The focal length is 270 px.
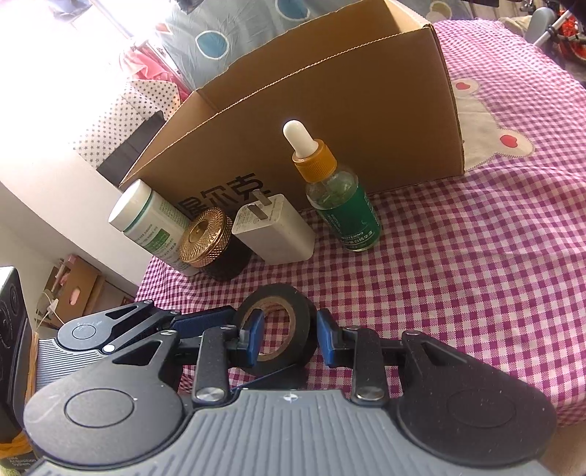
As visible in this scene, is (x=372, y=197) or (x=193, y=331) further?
(x=372, y=197)

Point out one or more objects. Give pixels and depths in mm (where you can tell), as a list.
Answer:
- checked cloth [458, 275]: 133 mm
- tape [282, 330]

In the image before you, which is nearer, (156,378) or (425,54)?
(156,378)

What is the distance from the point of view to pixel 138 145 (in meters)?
1.013

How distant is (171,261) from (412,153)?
0.228 meters

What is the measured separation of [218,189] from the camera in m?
0.225

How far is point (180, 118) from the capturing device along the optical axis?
0.316 metres

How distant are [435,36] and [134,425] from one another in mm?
183

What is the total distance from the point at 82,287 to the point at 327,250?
101.6 centimetres

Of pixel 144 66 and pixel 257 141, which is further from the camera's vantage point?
pixel 144 66

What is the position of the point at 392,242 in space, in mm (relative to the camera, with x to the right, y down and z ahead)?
(65, -5, 168)

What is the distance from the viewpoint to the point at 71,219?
70.8cm

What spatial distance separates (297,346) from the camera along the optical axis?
0.133 metres

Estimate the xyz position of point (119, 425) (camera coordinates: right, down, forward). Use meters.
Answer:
(-0.036, 0.036, 0.039)

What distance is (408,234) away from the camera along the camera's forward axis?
0.544ft

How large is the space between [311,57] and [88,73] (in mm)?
1981

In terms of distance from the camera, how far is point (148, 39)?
47.57 inches

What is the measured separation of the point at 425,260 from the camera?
0.149m
